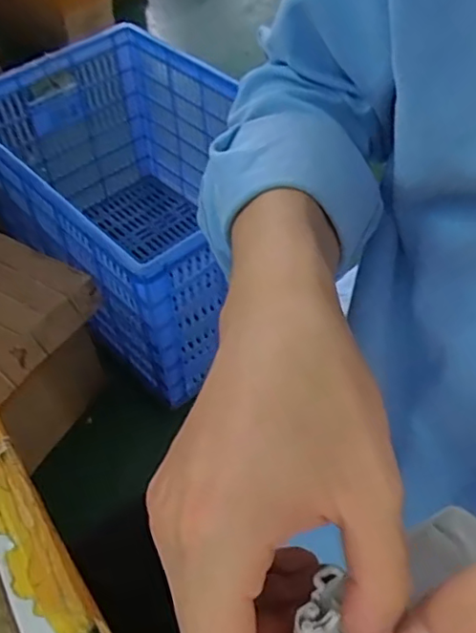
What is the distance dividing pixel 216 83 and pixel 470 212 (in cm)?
95.0

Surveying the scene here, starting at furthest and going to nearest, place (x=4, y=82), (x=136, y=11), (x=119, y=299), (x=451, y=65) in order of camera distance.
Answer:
(x=136, y=11), (x=4, y=82), (x=119, y=299), (x=451, y=65)

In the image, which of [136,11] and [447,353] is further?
[136,11]

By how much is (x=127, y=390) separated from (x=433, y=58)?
1.07 metres

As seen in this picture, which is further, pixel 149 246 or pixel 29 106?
pixel 149 246

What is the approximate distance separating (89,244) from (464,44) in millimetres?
739

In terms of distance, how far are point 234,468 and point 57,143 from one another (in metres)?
1.29

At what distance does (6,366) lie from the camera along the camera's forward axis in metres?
0.88

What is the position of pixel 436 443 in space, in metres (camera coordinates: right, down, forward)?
(0.124, 0.080, 0.366)

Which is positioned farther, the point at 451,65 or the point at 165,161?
the point at 165,161

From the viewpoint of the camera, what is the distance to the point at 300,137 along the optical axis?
288 mm

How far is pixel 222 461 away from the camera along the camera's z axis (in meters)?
0.17

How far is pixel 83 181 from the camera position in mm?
1428

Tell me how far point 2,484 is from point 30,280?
70.2 cm

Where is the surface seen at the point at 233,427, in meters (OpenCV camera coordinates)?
(-0.001, 0.033, 0.175)

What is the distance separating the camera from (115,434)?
3.997 ft

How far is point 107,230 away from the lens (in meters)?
1.43

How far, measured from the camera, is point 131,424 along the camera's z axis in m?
1.25

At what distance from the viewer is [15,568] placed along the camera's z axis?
0.29 metres

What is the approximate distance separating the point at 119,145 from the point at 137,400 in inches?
25.38

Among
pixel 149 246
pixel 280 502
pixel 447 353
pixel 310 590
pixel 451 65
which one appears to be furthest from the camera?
pixel 149 246

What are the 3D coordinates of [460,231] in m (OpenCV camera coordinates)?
(0.125, -0.048, 0.331)

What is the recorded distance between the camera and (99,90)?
1.33 metres
